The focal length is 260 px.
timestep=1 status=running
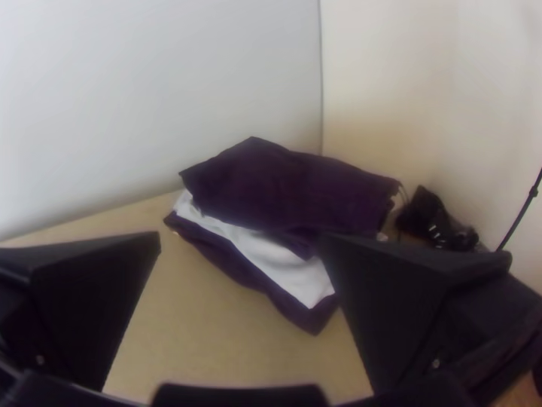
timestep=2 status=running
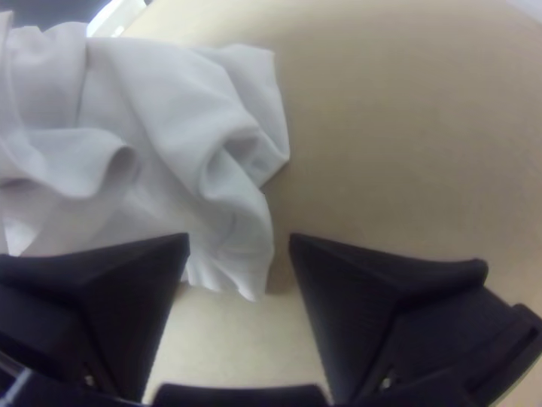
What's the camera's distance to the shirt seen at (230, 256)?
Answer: ~12.4cm
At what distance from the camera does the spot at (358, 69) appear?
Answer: ~15.1cm
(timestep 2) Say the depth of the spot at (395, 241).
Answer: ~11.9cm
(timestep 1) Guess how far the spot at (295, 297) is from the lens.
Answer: ~30.2cm
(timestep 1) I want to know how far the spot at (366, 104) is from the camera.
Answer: ~88.4cm
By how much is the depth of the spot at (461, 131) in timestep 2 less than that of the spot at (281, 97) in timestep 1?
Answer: 61.9cm
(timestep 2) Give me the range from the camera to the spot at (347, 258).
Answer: ~6.7cm
